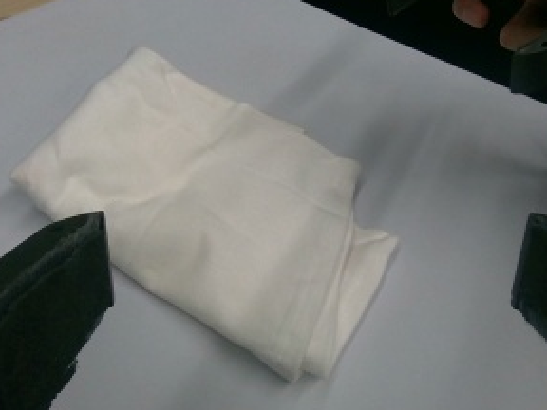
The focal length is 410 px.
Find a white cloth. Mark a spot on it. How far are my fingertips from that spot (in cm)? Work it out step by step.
Where the fingertips would meet: at (310, 226), depth ≈ 11.4 cm
White cloth: at (221, 192), depth ≈ 25.9 cm
Ahead = object depth - fingertip depth = 25.9 - 11.4 = 14.5 cm
Right of the fingertips ≈ -4.4 cm
Down from the fingertips ≈ -1.2 cm
Straight-line distance = √(ahead² + right² + down²) = √(14.5² + (-4.4)² + (-1.2)²) = 15.2 cm
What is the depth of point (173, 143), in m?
0.272
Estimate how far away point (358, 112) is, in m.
0.376
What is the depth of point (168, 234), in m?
0.229
